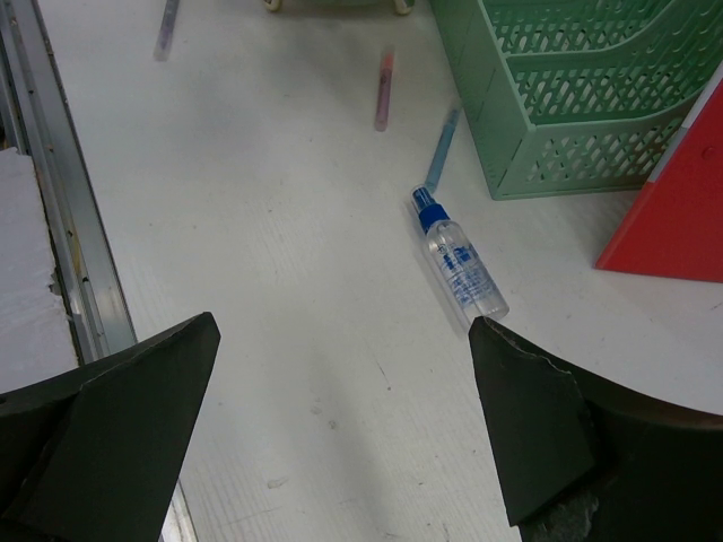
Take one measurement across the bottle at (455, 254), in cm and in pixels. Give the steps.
Physical size ≈ 3.5 cm
Edges: (433, 268), (471, 245)
Size in the image = √((471 - 433)² + (268 - 245)²) = 44 px
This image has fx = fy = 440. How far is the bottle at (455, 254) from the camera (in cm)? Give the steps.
Distance from the camera = focal length · physical size / size in the image = 440 · 3.5 / 44 = 35.0 cm
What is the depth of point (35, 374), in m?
0.32
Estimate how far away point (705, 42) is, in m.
0.37
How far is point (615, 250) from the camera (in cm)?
35.6
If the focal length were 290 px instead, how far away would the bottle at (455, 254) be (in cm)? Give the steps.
Distance from the camera = focal length · physical size / size in the image = 290 · 3.5 / 44 = 23.1 cm
